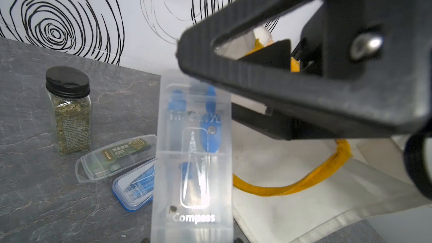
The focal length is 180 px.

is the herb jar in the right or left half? left
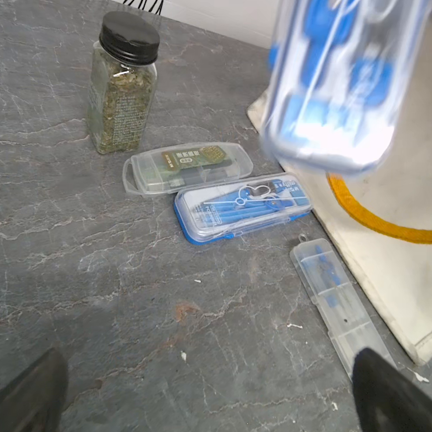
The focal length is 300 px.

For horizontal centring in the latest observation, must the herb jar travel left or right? right
